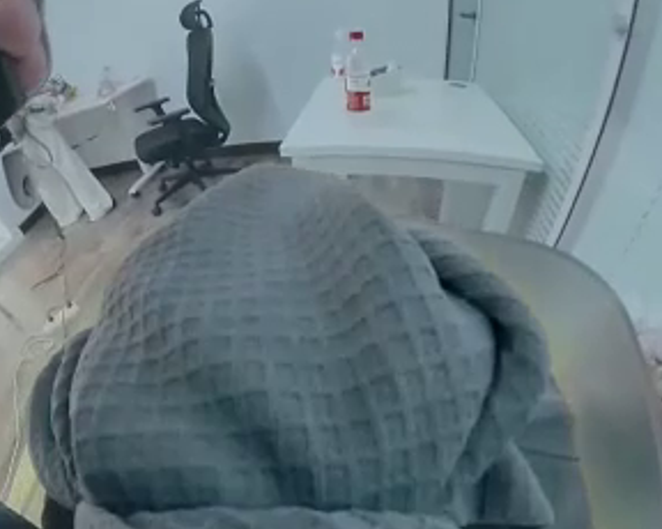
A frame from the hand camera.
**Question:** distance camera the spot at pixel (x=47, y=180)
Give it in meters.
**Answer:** 2.16 m

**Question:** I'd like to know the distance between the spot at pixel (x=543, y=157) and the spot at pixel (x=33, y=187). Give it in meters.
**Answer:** 2.98 m

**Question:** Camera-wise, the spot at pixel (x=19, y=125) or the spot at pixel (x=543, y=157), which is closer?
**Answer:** the spot at pixel (x=543, y=157)

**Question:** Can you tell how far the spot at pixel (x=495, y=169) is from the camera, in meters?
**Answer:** 0.84 m

